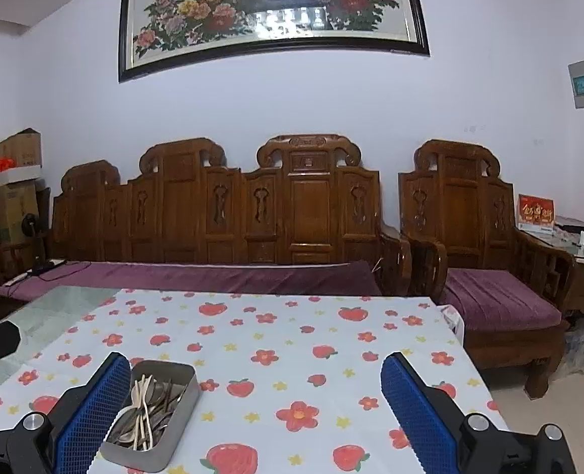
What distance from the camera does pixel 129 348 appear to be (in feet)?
2.004

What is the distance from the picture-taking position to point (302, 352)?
0.628m

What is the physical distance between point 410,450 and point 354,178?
1.318 meters

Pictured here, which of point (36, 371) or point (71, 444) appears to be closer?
point (71, 444)

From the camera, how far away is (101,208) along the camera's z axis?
1673 millimetres

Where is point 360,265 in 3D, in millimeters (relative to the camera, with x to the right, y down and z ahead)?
(328, 130, 1457)

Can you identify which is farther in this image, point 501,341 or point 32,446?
point 501,341

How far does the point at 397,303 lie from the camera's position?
850 millimetres

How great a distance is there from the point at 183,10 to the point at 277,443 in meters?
2.079

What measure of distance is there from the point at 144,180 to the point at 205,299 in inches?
43.19

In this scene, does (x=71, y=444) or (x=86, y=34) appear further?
(x=86, y=34)

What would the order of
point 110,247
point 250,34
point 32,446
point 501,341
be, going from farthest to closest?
point 110,247, point 250,34, point 501,341, point 32,446

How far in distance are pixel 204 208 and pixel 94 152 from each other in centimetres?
92.2

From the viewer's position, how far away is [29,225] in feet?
4.733

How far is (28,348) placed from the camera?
554 mm

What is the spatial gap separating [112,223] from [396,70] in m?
1.851

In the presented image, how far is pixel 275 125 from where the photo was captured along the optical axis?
1.554 m

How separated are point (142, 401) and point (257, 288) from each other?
825 mm

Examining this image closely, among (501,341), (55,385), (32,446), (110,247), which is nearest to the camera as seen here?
(32,446)

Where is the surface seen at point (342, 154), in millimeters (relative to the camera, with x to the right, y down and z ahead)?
(264, -422, 1537)

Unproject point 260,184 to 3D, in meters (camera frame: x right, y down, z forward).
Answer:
(-0.159, -0.269, 1.573)

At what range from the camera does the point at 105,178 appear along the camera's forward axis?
1.676m

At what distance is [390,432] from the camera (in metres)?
0.397
